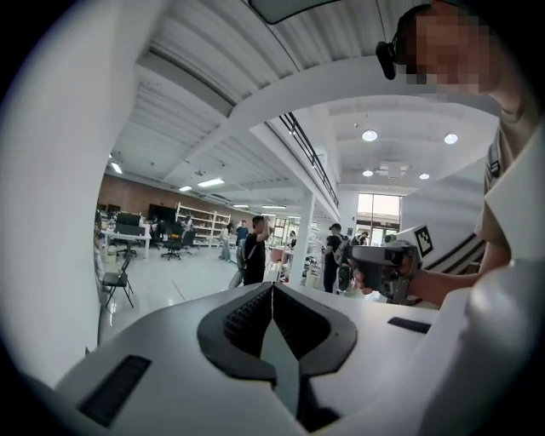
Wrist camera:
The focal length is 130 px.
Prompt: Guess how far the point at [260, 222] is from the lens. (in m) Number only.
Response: 2.01

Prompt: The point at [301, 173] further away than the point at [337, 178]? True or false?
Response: false

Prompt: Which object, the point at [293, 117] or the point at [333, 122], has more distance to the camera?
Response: point at [333, 122]

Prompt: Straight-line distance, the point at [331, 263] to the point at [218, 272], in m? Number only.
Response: 3.27

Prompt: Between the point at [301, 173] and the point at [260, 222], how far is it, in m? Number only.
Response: 1.35

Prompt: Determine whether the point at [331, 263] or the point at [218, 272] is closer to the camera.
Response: point at [331, 263]

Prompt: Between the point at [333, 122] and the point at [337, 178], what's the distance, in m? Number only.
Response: 3.62

